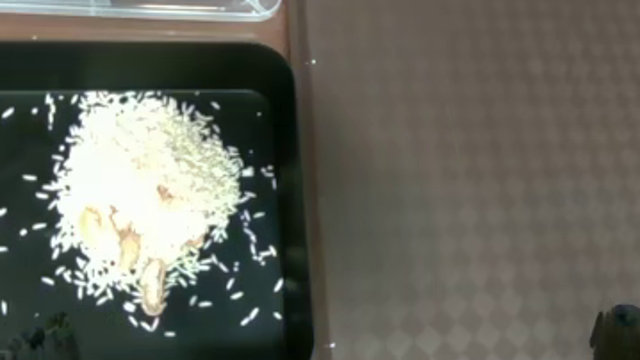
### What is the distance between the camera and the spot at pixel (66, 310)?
30.2cm

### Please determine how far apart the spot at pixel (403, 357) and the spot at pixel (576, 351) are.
10.3cm

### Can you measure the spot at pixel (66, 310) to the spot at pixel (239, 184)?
11.0cm

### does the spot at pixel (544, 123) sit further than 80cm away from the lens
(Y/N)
N

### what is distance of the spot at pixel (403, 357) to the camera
32.1cm

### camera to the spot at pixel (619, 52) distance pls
41.6cm

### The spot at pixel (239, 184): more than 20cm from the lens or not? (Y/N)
Y

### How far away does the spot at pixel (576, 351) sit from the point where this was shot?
33.7cm

